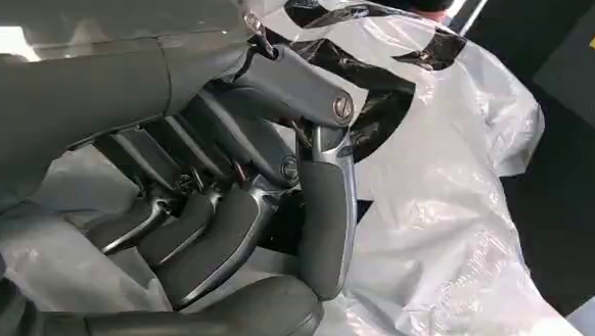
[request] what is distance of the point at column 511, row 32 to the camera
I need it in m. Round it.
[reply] 0.23 m
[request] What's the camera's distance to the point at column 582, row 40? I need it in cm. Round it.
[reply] 20 cm
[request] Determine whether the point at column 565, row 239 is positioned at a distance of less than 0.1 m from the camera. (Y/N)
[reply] N
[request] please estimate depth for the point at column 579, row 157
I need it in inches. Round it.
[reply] 8 in
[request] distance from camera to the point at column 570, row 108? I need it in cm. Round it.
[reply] 21 cm
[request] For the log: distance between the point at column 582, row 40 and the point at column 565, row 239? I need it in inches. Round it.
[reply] 4 in
